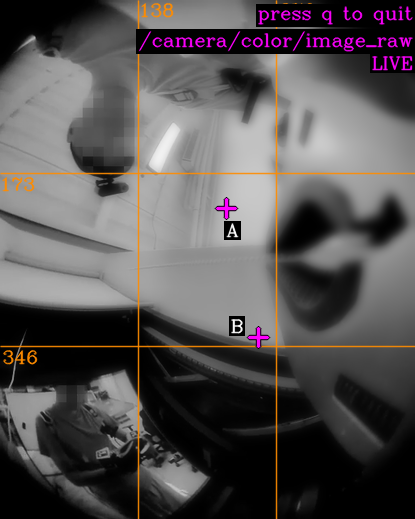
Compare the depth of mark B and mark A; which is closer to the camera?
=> Mark B.
